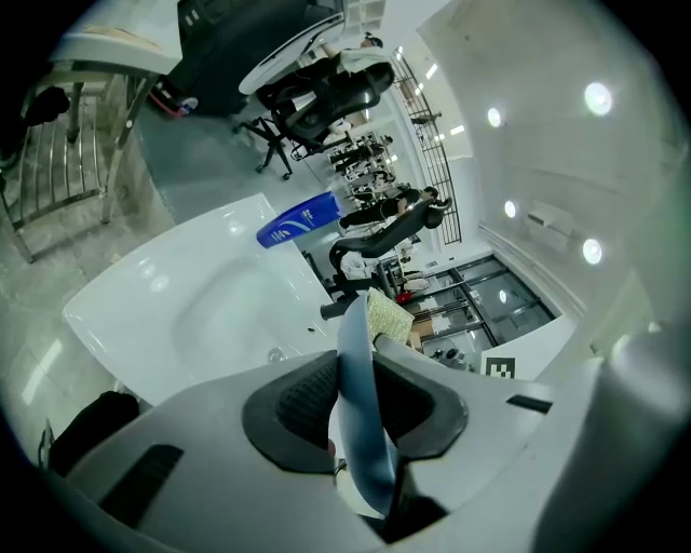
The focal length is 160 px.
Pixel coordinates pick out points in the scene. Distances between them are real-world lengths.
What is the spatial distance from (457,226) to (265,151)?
6291 millimetres

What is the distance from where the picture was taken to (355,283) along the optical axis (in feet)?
2.734

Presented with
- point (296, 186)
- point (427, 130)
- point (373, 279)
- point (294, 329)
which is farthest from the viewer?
point (427, 130)

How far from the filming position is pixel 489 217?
460.8 centimetres

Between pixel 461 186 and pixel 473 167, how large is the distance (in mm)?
764

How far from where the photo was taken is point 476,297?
13.278 ft

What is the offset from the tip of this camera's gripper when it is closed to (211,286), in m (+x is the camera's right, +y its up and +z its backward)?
(-0.209, 0.035, -0.085)

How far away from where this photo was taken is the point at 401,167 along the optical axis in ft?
14.691

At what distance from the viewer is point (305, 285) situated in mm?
410

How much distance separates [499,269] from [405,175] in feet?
14.576

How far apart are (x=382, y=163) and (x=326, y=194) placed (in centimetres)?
532.6

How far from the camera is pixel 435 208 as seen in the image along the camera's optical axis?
0.811m

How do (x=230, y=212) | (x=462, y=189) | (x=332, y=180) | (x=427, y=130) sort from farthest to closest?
(x=462, y=189), (x=427, y=130), (x=332, y=180), (x=230, y=212)

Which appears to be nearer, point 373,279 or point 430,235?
point 373,279

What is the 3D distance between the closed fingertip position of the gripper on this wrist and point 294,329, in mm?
295

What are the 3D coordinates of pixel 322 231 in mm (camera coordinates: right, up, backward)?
(-315, 497, -1847)

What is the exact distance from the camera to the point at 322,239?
5.893 ft

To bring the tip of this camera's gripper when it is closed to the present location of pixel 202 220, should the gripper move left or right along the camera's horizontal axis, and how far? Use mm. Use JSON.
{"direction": "left", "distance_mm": 232}

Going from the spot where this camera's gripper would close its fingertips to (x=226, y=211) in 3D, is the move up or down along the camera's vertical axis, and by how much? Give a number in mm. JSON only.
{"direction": "up", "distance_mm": 165}

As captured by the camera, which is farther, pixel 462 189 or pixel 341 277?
pixel 462 189

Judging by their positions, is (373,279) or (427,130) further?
(427,130)

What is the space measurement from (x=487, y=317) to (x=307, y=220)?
5074 mm

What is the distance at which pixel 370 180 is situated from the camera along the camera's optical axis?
13.159 ft

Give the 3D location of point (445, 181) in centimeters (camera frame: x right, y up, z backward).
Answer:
(322.1, 310.0, -456.0)

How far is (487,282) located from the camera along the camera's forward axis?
4248 millimetres

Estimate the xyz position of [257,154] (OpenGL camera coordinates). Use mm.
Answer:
(-726, 945, -1014)

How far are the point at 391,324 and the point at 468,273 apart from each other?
6.121m
